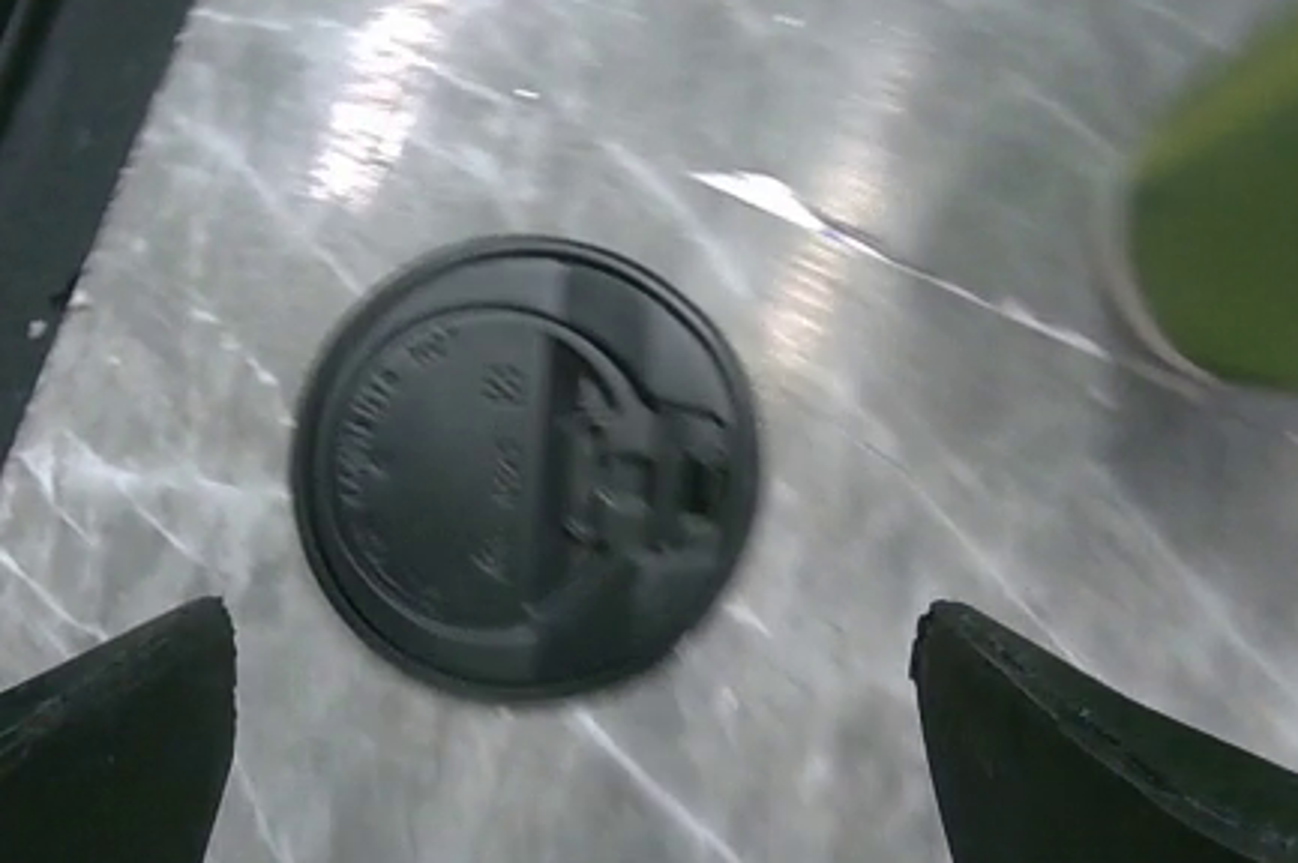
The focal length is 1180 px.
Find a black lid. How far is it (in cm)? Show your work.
Position in the image: (529, 441)
Edge pixels: (295, 467), (756, 467)
Apparent span = 756 − 295 = 461 px
Actual span ≈ 8.9 cm
Depth = focal length × actual span / apparent span = 1180 × 8.9 / 461 = 22.8 cm
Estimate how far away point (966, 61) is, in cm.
23.3
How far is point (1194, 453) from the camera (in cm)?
23.9
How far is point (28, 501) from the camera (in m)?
0.23
